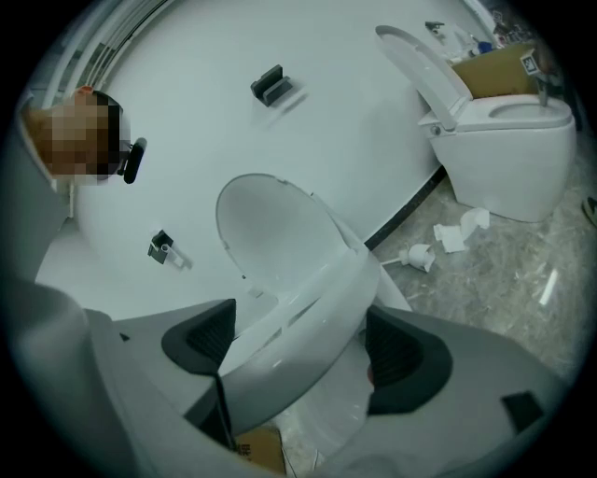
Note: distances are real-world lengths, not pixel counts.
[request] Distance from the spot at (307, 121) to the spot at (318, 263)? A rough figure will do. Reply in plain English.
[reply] The spot at (318, 263) and the spot at (307, 121) sit about 64 cm from each other.
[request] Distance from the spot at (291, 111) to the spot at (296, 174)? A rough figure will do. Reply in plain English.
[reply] The spot at (296, 174) and the spot at (291, 111) sit about 31 cm from each other.
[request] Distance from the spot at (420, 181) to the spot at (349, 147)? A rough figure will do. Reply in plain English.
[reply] The spot at (349, 147) and the spot at (420, 181) sit about 53 cm from each other.
